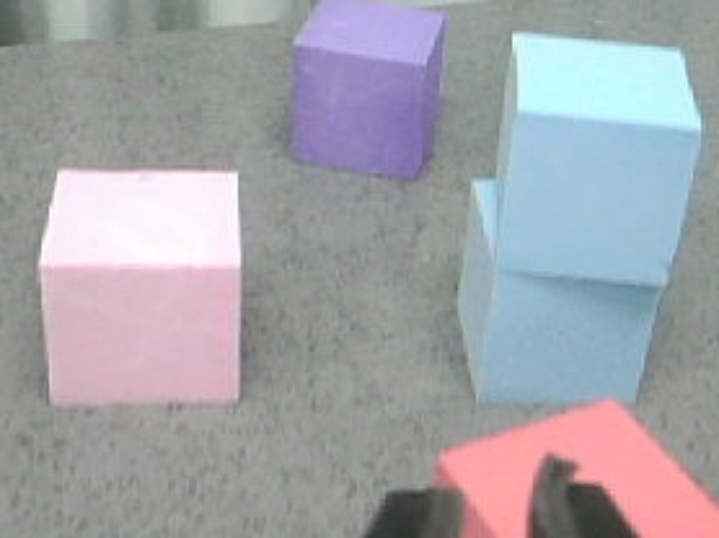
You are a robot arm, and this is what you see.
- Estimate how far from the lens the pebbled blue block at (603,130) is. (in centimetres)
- The pebbled blue block at (603,130) sits about 39.3 centimetres away.
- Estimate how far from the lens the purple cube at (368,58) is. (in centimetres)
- The purple cube at (368,58) sits about 55.1 centimetres away.
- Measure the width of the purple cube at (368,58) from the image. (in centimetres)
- I'd say 6.4 centimetres.
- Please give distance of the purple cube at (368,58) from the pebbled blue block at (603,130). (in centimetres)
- Straight line: 18.8 centimetres.
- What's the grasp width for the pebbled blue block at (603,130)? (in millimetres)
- Close to 61 millimetres.
